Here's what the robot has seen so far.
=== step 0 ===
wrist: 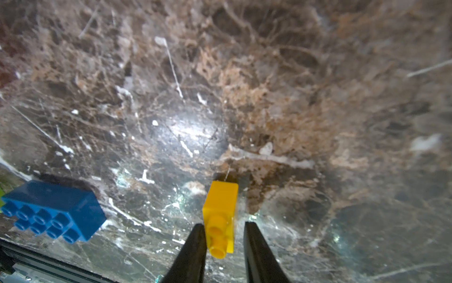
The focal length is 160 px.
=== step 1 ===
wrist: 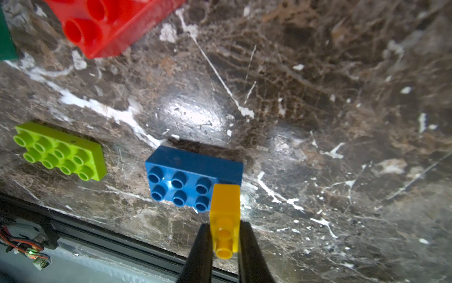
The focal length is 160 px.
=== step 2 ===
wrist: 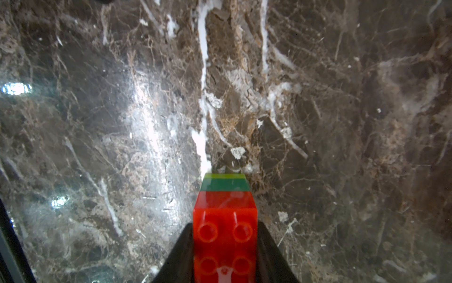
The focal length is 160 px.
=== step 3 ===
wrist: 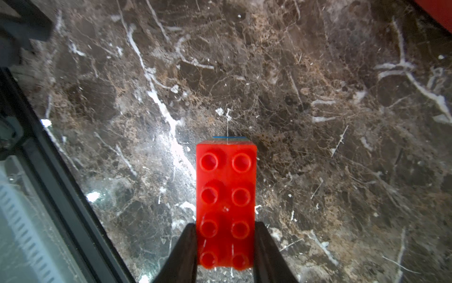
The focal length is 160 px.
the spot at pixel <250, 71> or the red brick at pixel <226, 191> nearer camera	the red brick at pixel <226, 191>
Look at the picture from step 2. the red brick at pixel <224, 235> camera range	8.0 cm
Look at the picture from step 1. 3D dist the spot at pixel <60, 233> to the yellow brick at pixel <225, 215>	29.6 cm
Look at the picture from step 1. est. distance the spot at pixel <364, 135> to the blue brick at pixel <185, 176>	10.8 cm
